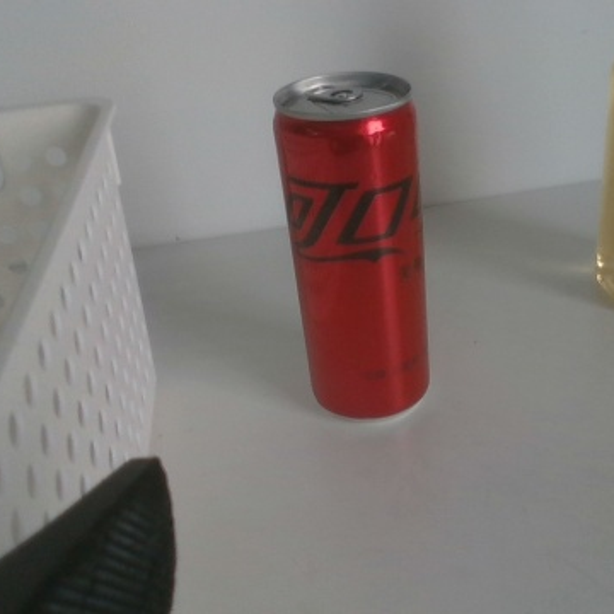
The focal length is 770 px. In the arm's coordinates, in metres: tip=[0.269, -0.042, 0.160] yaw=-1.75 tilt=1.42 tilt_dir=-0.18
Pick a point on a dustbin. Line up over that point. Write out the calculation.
Dustbin: at (2, 343)
Going straight down, the gripper lands: below the image
Gap right in the image ≈ -0.088 m
Gap up in the image ≈ 0.056 m
Image right, in the arm's axes = (cos(yaw), sin(yaw)) = (cos(-1.75), sin(-1.75)) = (-0.178, -0.984)
Image up, in the arm's axes = (-sin(yaw), cos(yaw)) = (0.984, -0.178)
Move = gap right × image right + gap up × image up = -0.088 × (-0.178, -0.984) + 0.056 × (0.984, -0.178) = (0.071, 0.077) m
Goal = tip + move = (0.269, -0.042) + (0.071, 0.077) = (0.340, 0.035) m
Length of the move = √(0.071² + 0.077²) = 0.105 m
Lined up before the move (within 0.02 m)? 0.105 ≥ 0.02, so no
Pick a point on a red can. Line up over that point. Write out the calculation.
Red can: at (355, 243)
Going straight down, the gripper lands: below the image
Gap right in the image ≈ -0.017 m
Gap up in the image ≈ 0.181 m
Image right, in the arm's axes = (cos(yaw), sin(yaw)) = (cos(-1.75), sin(-1.75)) = (-0.178, -0.984)
Image up, in the arm's axes = (-sin(yaw), cos(yaw)) = (0.984, -0.178)
Move = gap right × image right + gap up × image up = -0.017 × (-0.178, -0.984) + 0.181 × (0.984, -0.178) = (0.181, -0.015) m
Goal = tip + move = (0.269, -0.042) + (0.181, -0.015) = (0.450, -0.057) m
Length of the move = √(0.181² + (-0.015)²) = 0.182 m
Lined up before the move (within 0.02 m)? 0.182 ≥ 0.02, so no
